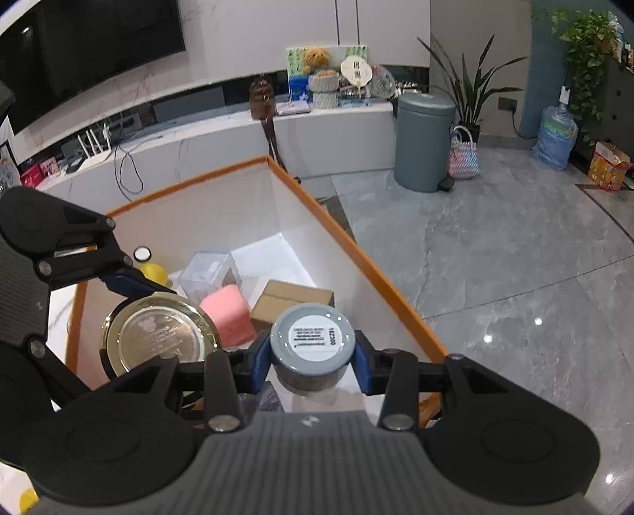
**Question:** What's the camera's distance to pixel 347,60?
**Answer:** 114.0 cm.

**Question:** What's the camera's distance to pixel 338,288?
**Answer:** 26.8 cm.

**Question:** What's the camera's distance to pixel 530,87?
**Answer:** 126.2 cm.

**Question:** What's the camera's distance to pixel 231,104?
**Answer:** 132.9 cm.

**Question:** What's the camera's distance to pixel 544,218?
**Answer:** 105.5 cm.

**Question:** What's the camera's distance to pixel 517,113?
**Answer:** 141.9 cm.

